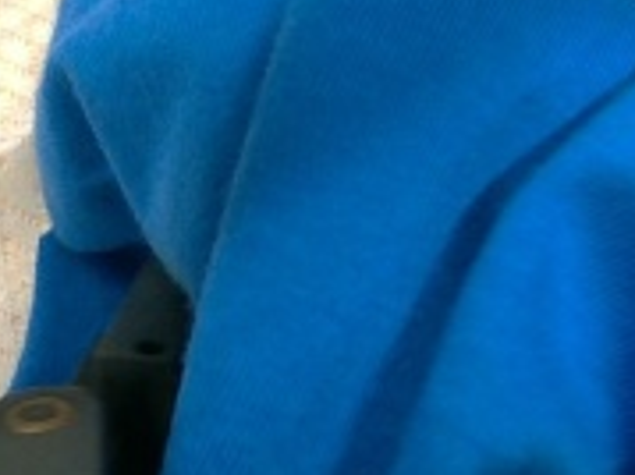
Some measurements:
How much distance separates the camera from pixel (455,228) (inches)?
Around 2.7 inches.
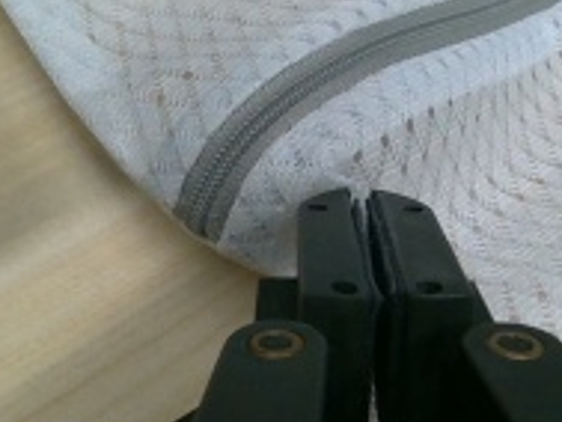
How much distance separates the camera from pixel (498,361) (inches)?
Around 2.7 inches.
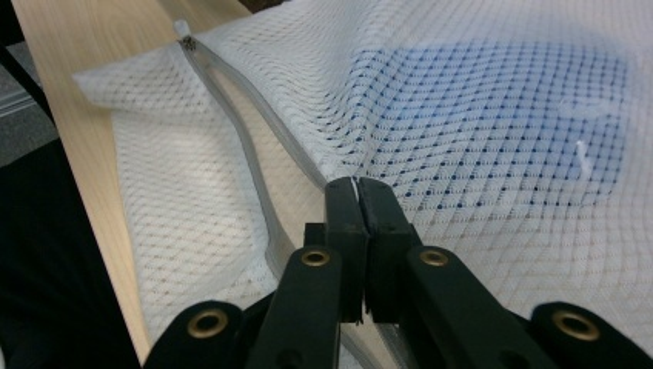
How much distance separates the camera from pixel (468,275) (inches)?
Around 2.6 inches.
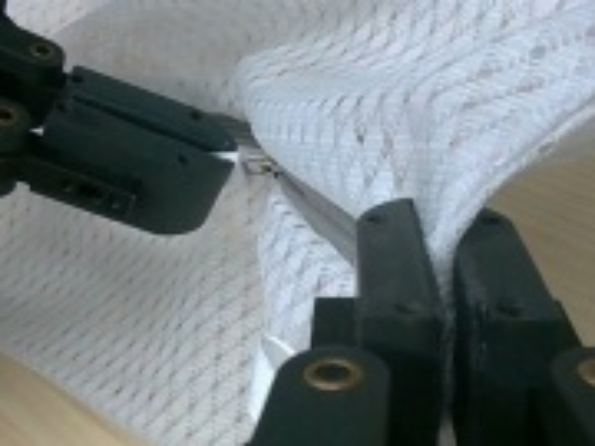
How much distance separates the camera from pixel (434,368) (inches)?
Around 3.0 inches.
